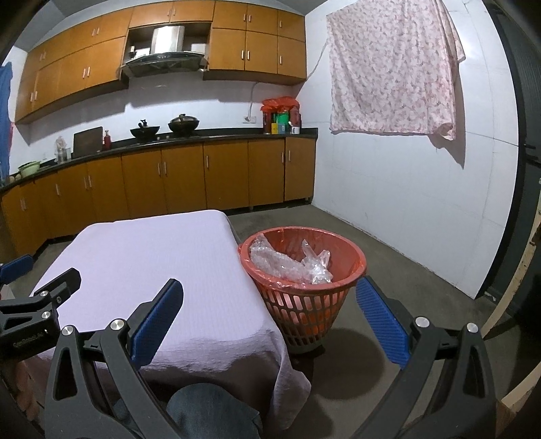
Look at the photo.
Prompt: What is the distance between the camera and the spot at <187, 62>?
(a) 2.2 meters (b) 1.5 meters (c) 0.7 meters (d) 1.0 meters
Response: (b)

Prompt: Range to the spot at <269, 239>?
(a) 0.8 meters (b) 0.5 meters
Response: (b)

Prompt: From where the camera is, is the spot at <367, 254> the more distant one compared to the spot at <320, 156>?
(a) Yes (b) No
Response: (b)

Prompt: How far does the spot at <255, 187> lie from the point of view of this shot?
(a) 2.0 meters (b) 3.3 meters
Response: (a)

Prompt: Tell me the distance between the spot at <327, 136> and the spot at <269, 239>.
(a) 1.7 meters (b) 0.9 meters
Response: (a)

